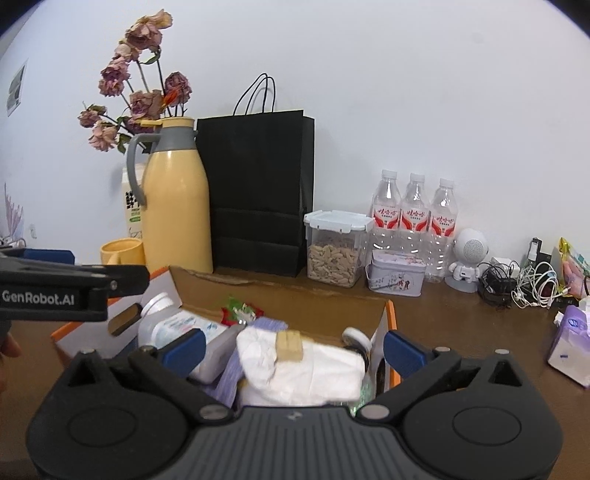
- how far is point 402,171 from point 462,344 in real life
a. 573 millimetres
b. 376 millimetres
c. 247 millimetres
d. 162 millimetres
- b. 376 millimetres
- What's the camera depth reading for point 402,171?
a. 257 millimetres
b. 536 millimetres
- b. 536 millimetres
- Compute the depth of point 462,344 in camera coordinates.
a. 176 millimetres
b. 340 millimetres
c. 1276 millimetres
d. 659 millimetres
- b. 340 millimetres
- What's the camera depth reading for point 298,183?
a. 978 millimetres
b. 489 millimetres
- b. 489 millimetres
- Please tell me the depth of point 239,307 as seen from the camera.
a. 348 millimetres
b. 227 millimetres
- a. 348 millimetres
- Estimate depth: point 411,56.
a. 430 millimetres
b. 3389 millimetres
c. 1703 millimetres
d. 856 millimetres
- a. 430 millimetres
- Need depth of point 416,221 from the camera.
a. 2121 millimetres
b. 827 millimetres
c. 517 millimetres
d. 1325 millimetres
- c. 517 millimetres
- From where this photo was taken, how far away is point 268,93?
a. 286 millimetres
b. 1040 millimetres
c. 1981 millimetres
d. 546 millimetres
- d. 546 millimetres
